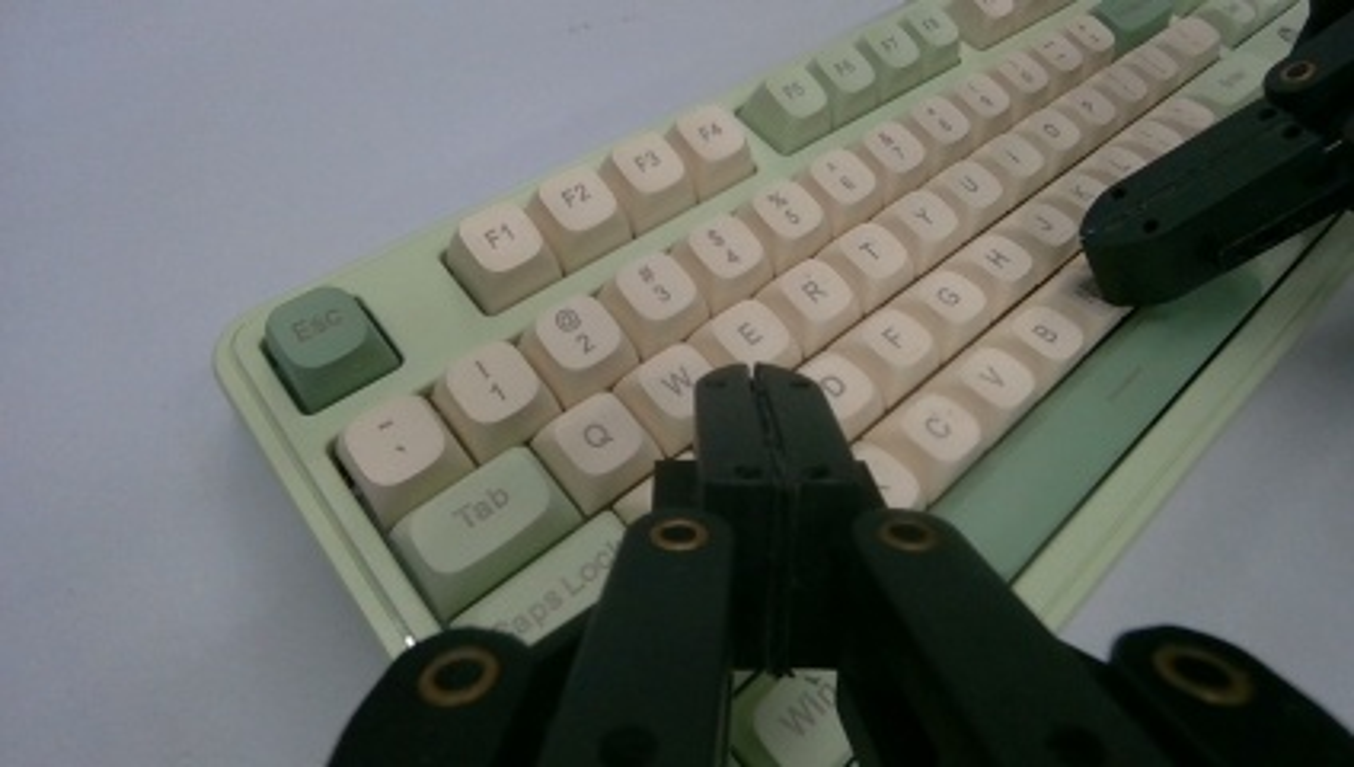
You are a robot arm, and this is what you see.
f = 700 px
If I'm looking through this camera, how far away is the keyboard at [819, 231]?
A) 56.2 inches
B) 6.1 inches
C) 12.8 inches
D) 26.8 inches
B
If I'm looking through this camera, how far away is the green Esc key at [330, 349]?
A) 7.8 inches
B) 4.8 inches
B
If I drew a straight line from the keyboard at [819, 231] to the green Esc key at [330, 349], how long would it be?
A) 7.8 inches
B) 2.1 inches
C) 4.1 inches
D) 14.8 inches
C
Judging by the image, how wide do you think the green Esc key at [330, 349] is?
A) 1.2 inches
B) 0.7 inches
B
